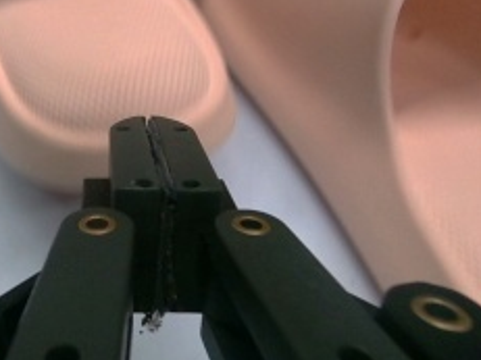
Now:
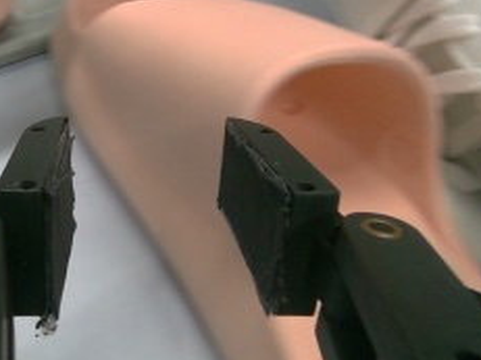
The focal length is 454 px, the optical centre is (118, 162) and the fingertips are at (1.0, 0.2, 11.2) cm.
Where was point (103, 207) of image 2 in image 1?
[253, 137]
